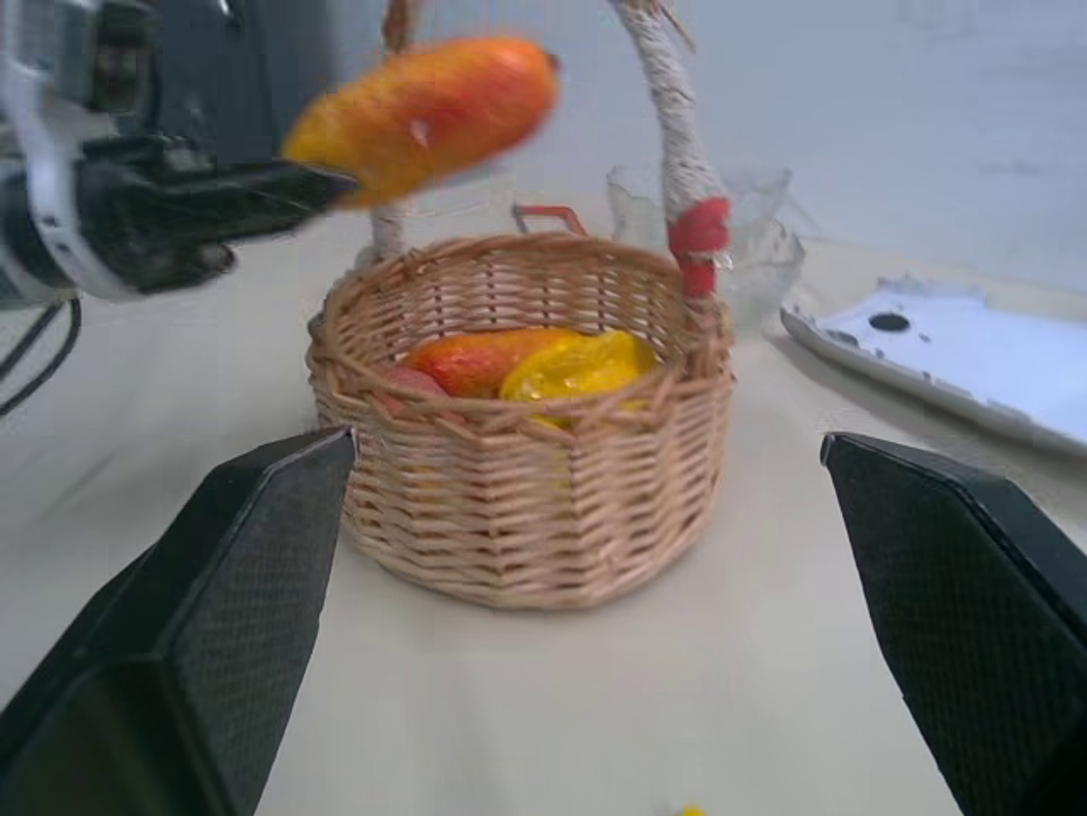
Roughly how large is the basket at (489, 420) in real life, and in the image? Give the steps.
Physical span ≈ 16.5 cm
Opposite edges: (320, 420), (727, 420)
Span in the image = 727 - 320 = 407 px
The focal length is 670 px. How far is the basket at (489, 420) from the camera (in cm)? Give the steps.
Distance = focal length × physical span / span in the image = 670 × 16.5 / 407 = 27.2 cm
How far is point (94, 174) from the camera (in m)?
0.234
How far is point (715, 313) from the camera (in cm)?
25.0
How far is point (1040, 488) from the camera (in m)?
0.328
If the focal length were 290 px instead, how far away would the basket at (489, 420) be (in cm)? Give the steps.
Distance = focal length × physical span / span in the image = 290 × 16.5 / 407 = 11.8 cm
